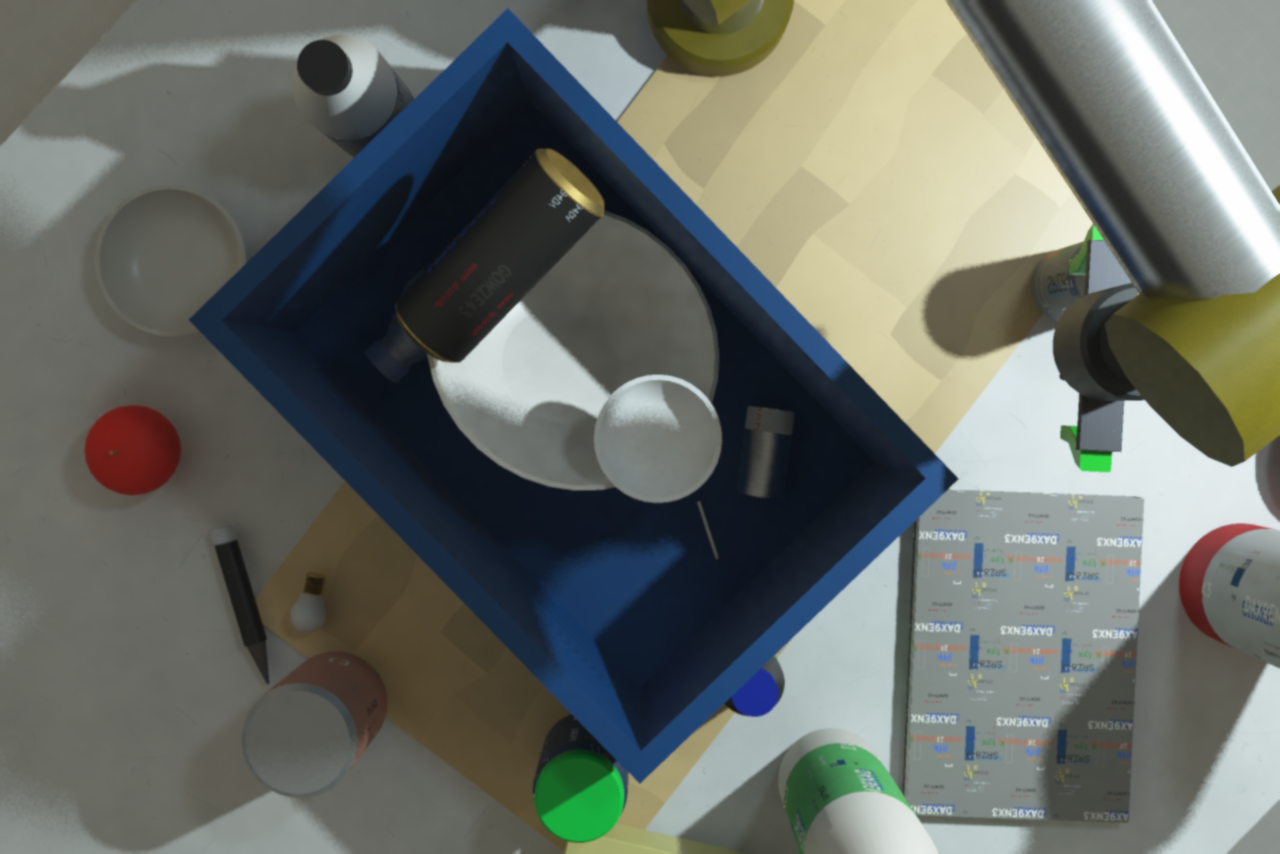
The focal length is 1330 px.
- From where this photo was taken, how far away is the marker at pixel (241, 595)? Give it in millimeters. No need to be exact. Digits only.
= 939
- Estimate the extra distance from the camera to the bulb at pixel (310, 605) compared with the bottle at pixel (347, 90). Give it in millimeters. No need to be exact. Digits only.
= 134
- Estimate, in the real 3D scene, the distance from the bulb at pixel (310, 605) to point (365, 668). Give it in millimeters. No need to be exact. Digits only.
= 59
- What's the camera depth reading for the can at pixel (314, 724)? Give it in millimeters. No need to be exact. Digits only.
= 845
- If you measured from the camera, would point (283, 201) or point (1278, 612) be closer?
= point (1278, 612)
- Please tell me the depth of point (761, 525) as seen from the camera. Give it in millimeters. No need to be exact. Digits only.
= 948
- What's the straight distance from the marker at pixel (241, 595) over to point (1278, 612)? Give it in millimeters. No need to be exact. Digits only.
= 681
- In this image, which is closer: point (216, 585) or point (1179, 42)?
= point (216, 585)
